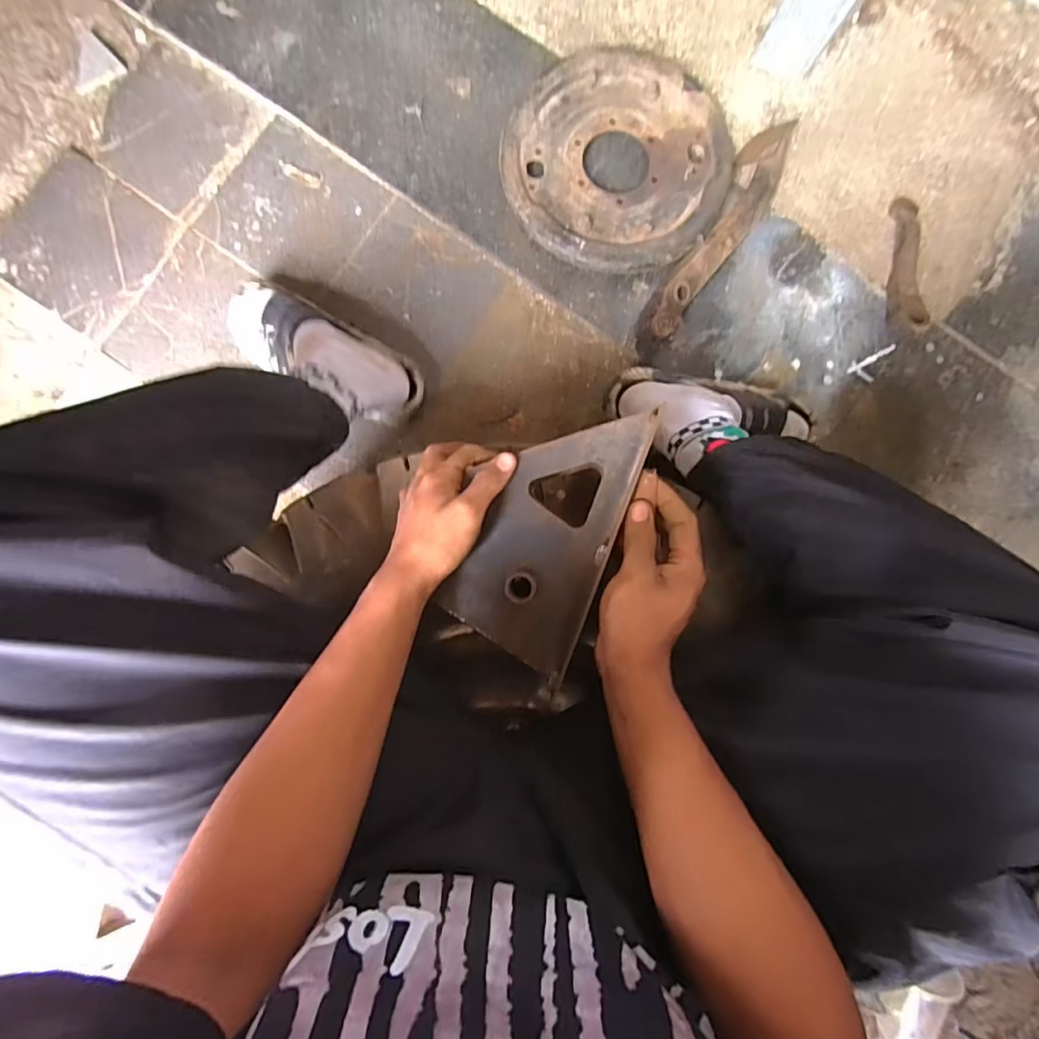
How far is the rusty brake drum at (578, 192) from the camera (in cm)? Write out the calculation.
Edge pixels: (499, 158), (733, 158)
Physical span ~ 31.0 cm
Span in the image = 733 - 499 = 234 px
Focal length ~ 530 px
Depth = focal length * physical span / span in the image = 530 * 31.0 / 234 = 70.2 cm
